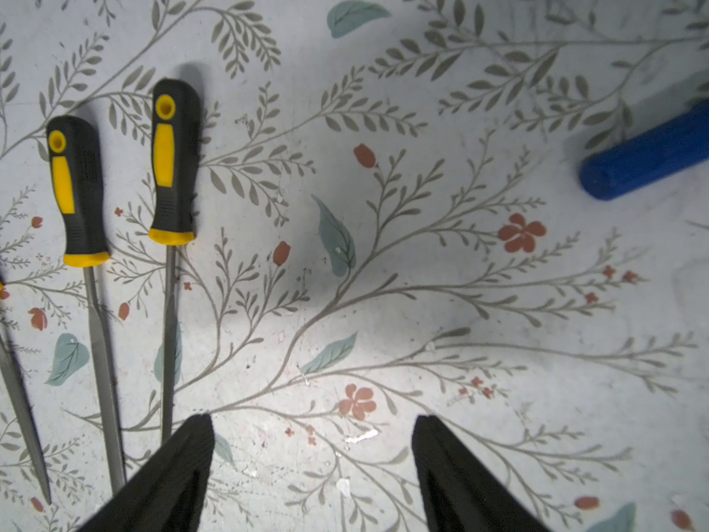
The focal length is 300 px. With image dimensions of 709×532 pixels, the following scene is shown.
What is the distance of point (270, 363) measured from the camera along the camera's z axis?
0.14 m

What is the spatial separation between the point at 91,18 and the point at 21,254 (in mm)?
116

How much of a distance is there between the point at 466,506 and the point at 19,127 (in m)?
0.23

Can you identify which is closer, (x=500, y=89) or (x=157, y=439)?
(x=500, y=89)

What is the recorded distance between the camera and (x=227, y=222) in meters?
0.13

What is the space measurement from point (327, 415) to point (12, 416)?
18.4 centimetres

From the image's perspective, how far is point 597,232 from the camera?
0.12m

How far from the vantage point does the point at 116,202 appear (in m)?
0.13

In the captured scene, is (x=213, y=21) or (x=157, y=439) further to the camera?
(x=157, y=439)

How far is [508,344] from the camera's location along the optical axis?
128mm

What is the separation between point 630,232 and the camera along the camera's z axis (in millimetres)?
121

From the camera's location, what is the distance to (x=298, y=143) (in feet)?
0.40

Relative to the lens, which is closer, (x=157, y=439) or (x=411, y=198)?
(x=411, y=198)

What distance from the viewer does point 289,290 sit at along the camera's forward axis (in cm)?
13.0

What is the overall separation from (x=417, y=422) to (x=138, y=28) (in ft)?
0.61

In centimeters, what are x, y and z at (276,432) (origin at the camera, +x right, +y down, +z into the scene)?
(-3.8, 7.4, 13.9)

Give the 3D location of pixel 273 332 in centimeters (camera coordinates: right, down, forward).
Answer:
(-3.8, 2.8, 13.3)

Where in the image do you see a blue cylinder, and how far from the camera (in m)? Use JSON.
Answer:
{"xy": [667, 147], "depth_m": 0.104}
